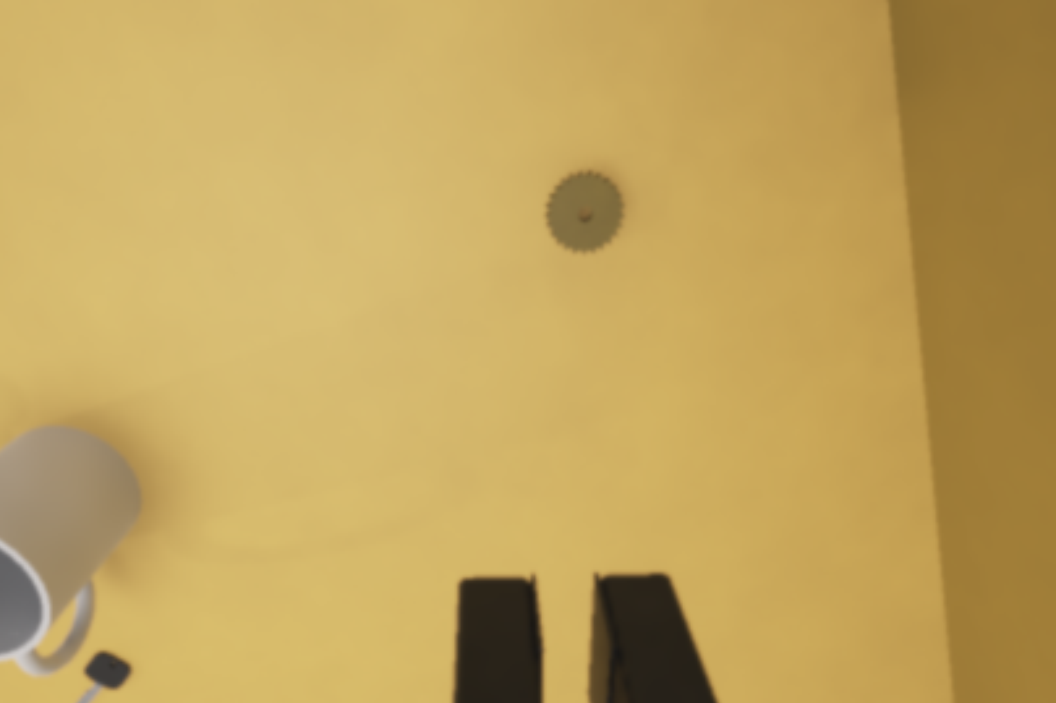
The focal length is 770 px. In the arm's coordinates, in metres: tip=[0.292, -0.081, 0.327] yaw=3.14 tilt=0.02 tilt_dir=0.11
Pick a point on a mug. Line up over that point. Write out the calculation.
Mug: pixel (32, 516)
Spot straight below the gripper: (518, 236)
Offset right in the picture ≈ -0.228 m
Offset up in the picture ≈ -0.110 m
Picture right, in the arm's axes = (cos(yaw), sin(yaw)) = (cos(3.14), sin(3.14)) = (-1.000, 0.002)
Picture up, in the arm's axes = (-sin(yaw), cos(yaw)) = (-0.002, -1.000)
Move = offset right × picture right + offset up × picture up = -0.228 × (-1.000, 0.002) + (-0.110) × (-0.002, -1.000) = (0.228, 0.110) m
New position = tip + move = (0.292, -0.081) + (0.228, 0.110) = (0.520, 0.029) m
Distance to move = √(0.228² + 0.110²) = 0.253 m
Lined up before the move (within 0.02 m)? 0.253 ≥ 0.02, so no
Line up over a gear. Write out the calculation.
Gear: pixel (581, 197)
Spot straight below the gripper: (518, 236)
Offset right in the picture ≈ 0.029 m
Offset up in the picture ≈ 0.019 m
Picture right, in the arm's axes = (cos(yaw), sin(yaw)) = (cos(3.14), sin(3.14)) = (-1.000, 0.002)
Picture up, in the arm's axes = (-sin(yaw), cos(yaw)) = (-0.002, -1.000)
Move = offset right × picture right + offset up × picture up = 0.029 × (-1.000, 0.002) + 0.019 × (-0.002, -1.000) = (-0.029, -0.019) m
New position = tip + move = (0.292, -0.081) + (-0.029, -0.019) = (0.263, -0.100) m
Distance to move = √((-0.029)² + (-0.019)²) = 0.035 m
Lined up before the move (within 0.02 m)? 0.035 ≥ 0.02, so no
